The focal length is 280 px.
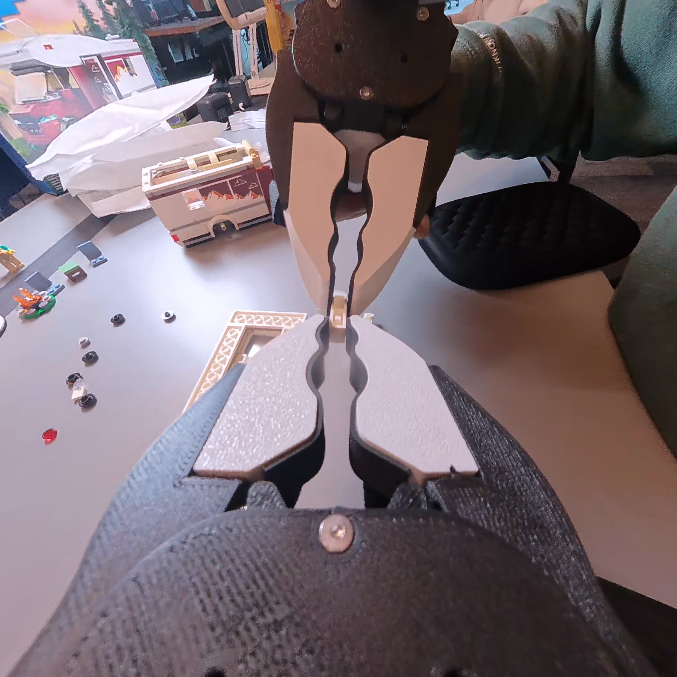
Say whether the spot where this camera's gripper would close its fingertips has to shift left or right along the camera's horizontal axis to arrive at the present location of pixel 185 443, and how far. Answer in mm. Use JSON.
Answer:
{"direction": "left", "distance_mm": 37}

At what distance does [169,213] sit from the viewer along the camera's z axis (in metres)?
0.299

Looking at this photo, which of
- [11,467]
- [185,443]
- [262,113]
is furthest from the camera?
[262,113]

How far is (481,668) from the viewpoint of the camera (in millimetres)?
37

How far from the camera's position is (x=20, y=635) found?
138 mm

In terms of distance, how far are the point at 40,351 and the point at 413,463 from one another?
0.339 metres

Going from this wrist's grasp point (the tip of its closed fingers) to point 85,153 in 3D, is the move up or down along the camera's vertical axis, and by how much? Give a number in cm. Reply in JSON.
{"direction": "up", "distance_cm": 21.3}

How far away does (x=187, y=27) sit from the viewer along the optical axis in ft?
7.271

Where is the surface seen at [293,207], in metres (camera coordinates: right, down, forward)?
(-0.022, -0.063, 0.138)

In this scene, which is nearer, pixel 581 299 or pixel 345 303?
pixel 345 303

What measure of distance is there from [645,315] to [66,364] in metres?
0.432

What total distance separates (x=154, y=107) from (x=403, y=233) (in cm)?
42.9

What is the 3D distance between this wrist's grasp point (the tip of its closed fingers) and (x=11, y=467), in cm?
24.2

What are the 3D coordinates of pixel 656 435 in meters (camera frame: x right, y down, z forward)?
(0.184, 0.056, 0.164)

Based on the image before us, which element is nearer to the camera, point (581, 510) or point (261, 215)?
point (581, 510)

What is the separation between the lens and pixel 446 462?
6.6cm

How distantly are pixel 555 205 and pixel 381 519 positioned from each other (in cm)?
34.3

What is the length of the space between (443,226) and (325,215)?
18.2cm

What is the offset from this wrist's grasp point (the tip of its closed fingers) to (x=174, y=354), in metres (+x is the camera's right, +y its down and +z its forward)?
(-0.136, 0.022, 0.092)

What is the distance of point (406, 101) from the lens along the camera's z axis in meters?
0.130

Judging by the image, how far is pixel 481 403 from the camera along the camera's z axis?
0.186m

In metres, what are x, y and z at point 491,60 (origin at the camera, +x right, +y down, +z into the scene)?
(0.108, -0.196, 0.200)

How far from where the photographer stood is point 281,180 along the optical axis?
0.448 feet

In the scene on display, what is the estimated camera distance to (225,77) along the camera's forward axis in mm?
3065

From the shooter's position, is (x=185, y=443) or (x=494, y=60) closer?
(x=185, y=443)

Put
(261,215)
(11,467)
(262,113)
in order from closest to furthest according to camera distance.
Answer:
(11,467), (261,215), (262,113)

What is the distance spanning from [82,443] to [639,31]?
488 mm
